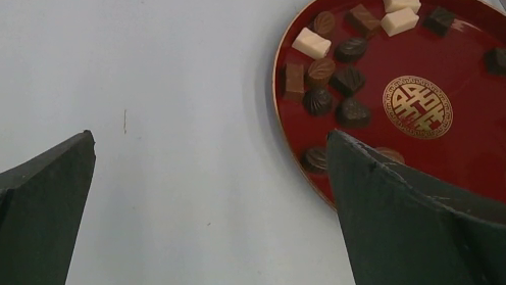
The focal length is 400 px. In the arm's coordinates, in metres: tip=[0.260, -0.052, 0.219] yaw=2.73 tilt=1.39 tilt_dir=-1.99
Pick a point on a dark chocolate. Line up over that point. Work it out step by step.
Dark chocolate: at (501, 60)
Going straight down, the gripper lands at: (204, 238)
Error right in the image ≈ 0.307 m
Error up in the image ≈ 0.172 m
Image right, in the arm's axes = (cos(yaw), sin(yaw)) = (cos(2.73), sin(2.73)) = (-0.916, 0.400)
Image up, in the arm's axes = (-sin(yaw), cos(yaw)) = (-0.400, -0.916)
Move = error right × image right + error up × image up = 0.307 × (-0.916, 0.400) + 0.172 × (-0.400, -0.916) = (-0.350, -0.035) m
Target = tip + move = (0.260, -0.052) + (-0.350, -0.035) = (-0.090, -0.087) m
Distance to move = √((-0.350)² + (-0.035)²) = 0.352 m
Lined up before moving (within 0.02 m)? 0.352 ≥ 0.02, so no
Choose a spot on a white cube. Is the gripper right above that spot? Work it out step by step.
White cube: at (397, 1)
Going straight down, the gripper lands at: (204, 238)
Error right in the image ≈ 0.214 m
Error up in the image ≈ 0.248 m
Image right, in the arm's axes = (cos(yaw), sin(yaw)) = (cos(2.73), sin(2.73)) = (-0.916, 0.400)
Image up, in the arm's axes = (-sin(yaw), cos(yaw)) = (-0.400, -0.916)
Move = error right × image right + error up × image up = 0.214 × (-0.916, 0.400) + 0.248 × (-0.400, -0.916) = (-0.295, -0.142) m
Target = tip + move = (0.260, -0.052) + (-0.295, -0.142) = (-0.035, -0.194) m
Distance to move = √((-0.295)² + (-0.142)²) = 0.327 m
Lined up (within 0.02 m)? 0.327 ≥ 0.02, so no
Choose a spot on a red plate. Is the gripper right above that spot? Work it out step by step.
Red plate: at (488, 129)
Going straight down, the gripper lands at: (204, 238)
Error right in the image ≈ 0.279 m
Error up in the image ≈ 0.102 m
Image right, in the arm's axes = (cos(yaw), sin(yaw)) = (cos(2.73), sin(2.73)) = (-0.916, 0.400)
Image up, in the arm's axes = (-sin(yaw), cos(yaw)) = (-0.400, -0.916)
Move = error right × image right + error up × image up = 0.279 × (-0.916, 0.400) + 0.102 × (-0.400, -0.916) = (-0.296, 0.018) m
Target = tip + move = (0.260, -0.052) + (-0.296, 0.018) = (-0.036, -0.034) m
Distance to move = √((-0.296)² + 0.018²) = 0.297 m
Lined up (within 0.02 m)? 0.297 ≥ 0.02, so no
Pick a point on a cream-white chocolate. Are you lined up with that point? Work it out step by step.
Cream-white chocolate: at (308, 42)
Going straight down, the gripper lands at: (204, 238)
Error right in the image ≈ 0.107 m
Error up in the image ≈ 0.192 m
Image right, in the arm's axes = (cos(yaw), sin(yaw)) = (cos(2.73), sin(2.73)) = (-0.916, 0.400)
Image up, in the arm's axes = (-sin(yaw), cos(yaw)) = (-0.400, -0.916)
Move = error right × image right + error up × image up = 0.107 × (-0.916, 0.400) + 0.192 × (-0.400, -0.916) = (-0.175, -0.133) m
Target = tip + move = (0.260, -0.052) + (-0.175, -0.133) = (0.085, -0.185) m
Distance to move = √((-0.175)² + (-0.133)²) = 0.220 m
Lined up (within 0.02 m)? 0.220 ≥ 0.02, so no
